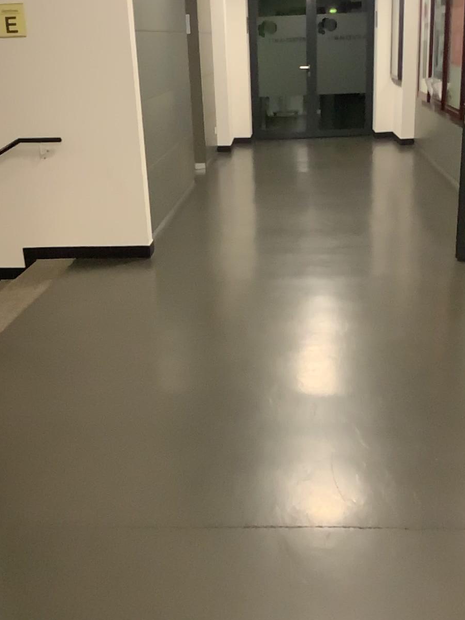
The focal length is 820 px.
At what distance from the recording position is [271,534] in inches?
103

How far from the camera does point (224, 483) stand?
9.64 feet

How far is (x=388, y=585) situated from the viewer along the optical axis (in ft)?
7.68

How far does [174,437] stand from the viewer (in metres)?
3.31

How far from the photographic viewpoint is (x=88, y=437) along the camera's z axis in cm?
333

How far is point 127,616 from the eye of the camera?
7.48 feet

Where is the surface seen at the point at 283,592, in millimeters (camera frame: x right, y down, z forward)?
(145, 810, 2335)

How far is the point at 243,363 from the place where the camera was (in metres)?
4.03

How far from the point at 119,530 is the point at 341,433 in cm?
103

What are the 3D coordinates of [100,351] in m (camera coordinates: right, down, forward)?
(-0.68, 0.22, 4.25)

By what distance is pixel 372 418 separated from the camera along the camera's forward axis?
3393mm

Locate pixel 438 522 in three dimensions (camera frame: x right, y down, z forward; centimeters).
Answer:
(66, 69, 263)

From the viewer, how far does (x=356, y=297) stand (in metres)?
4.94

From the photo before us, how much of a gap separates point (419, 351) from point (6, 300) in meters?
2.49
